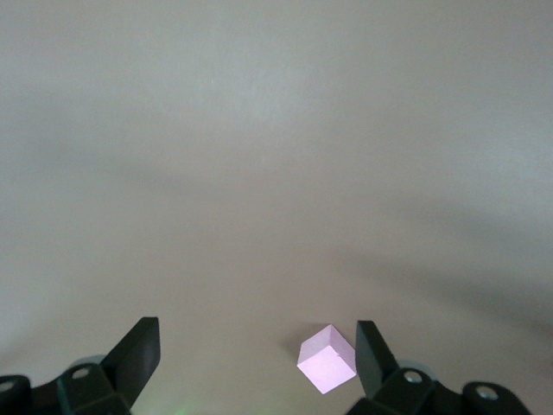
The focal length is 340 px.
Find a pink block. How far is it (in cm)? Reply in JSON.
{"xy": [327, 356], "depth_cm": 48.2}
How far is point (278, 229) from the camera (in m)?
0.522
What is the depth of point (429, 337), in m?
0.509
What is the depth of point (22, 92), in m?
0.563
